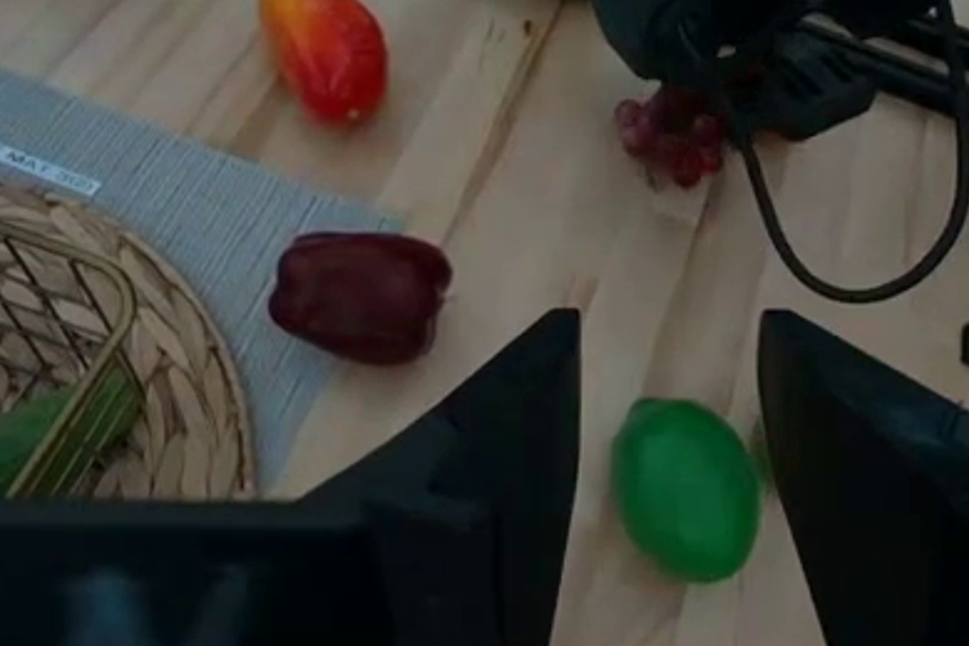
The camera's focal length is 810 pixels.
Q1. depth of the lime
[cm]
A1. 36.9cm

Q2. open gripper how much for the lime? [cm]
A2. 7.0cm

